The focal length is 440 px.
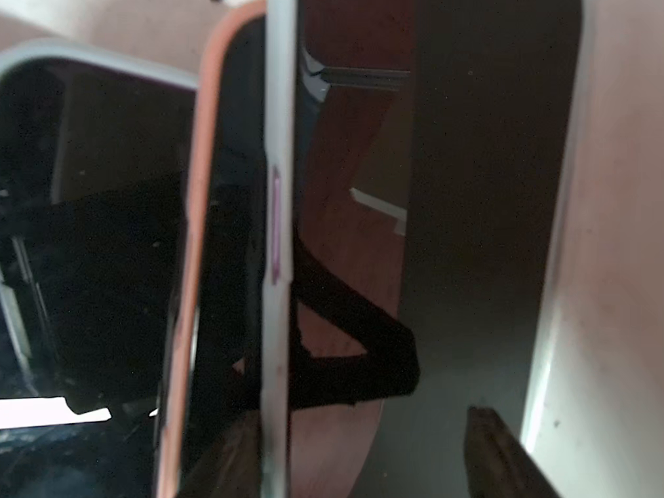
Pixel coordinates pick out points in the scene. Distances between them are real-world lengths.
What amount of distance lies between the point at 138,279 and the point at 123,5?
0.056 metres

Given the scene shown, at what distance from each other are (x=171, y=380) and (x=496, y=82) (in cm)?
9.1

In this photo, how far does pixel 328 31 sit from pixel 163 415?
7.8 cm

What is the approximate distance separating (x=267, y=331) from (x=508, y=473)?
5.0 centimetres

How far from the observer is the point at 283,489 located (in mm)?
92

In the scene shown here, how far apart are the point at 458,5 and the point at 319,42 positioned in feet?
0.107

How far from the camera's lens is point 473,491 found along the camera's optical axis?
0.100 m

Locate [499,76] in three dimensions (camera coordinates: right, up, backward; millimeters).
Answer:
(39, 37, -96)

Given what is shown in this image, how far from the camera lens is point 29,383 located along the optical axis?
9.7 centimetres

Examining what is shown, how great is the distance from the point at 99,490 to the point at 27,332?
38 mm

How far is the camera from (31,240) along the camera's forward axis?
0.089m

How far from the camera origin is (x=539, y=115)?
0.102 meters

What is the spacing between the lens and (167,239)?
0.309ft

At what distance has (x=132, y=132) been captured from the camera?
89mm

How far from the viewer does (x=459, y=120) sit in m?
0.095

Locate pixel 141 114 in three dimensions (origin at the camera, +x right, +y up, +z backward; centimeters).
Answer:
(-3.8, 2.5, -8.8)

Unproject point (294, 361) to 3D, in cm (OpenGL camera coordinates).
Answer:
(-0.7, -2.1, -9.5)

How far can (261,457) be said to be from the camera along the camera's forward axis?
0.093 metres
